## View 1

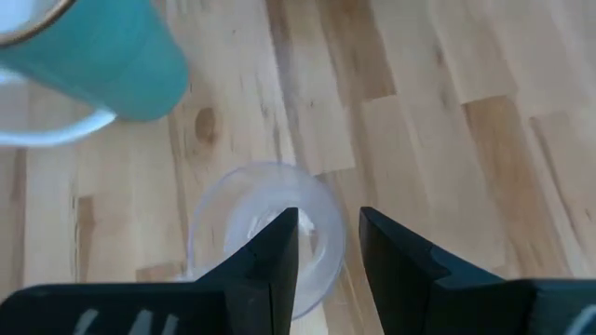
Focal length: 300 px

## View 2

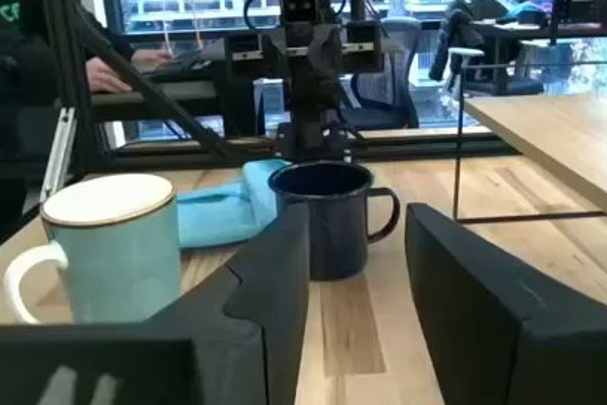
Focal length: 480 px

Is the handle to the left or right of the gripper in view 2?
left

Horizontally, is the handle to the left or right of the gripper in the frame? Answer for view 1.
left

